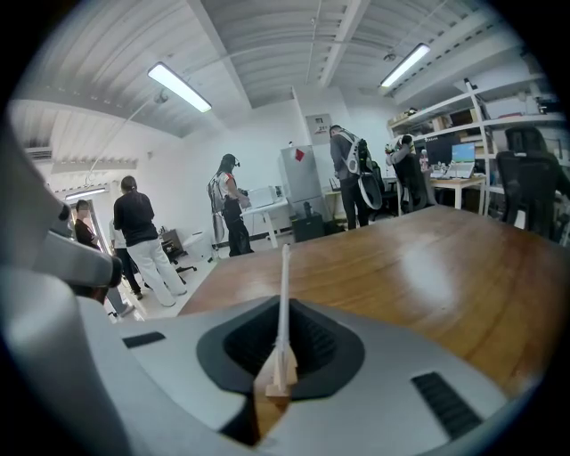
<question>point (240, 270) further from lens than point (185, 271)
(yes/no)</question>
<answer>No</answer>
<question>Please report the distance between the lens and point (357, 238). Answer in m.</question>
<answer>Somewhere near 0.40 metres.</answer>
<question>Which object lies further away from the lens, point (183, 264) or point (262, 200)?</question>
<answer>I think point (183, 264).</answer>
<question>What is the Euclidean distance between point (185, 271) and point (262, 200), in m?</question>
<answer>It's about 2.04 metres.</answer>
<question>distance camera point (253, 216)
Answer in m.</question>
<answer>It's 2.73 metres away.</answer>
<question>What's the range from the camera to point (180, 264), in m?</question>
<answer>I'd say 2.45 metres.</answer>
<question>How distant is point (180, 264) from point (253, 216), in m?</question>
<answer>Approximately 1.95 metres.</answer>
